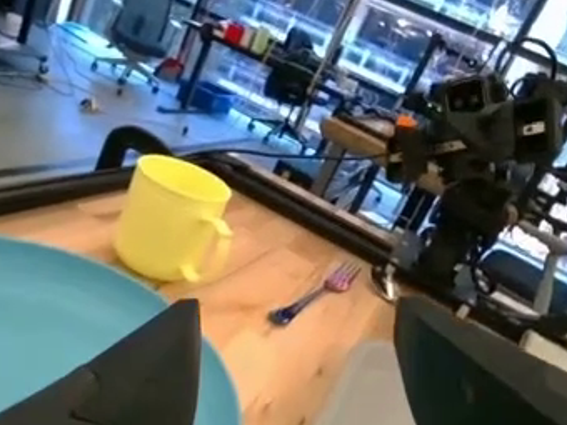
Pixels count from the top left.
left or right the mug:
left
the mug depth value:
46 centimetres
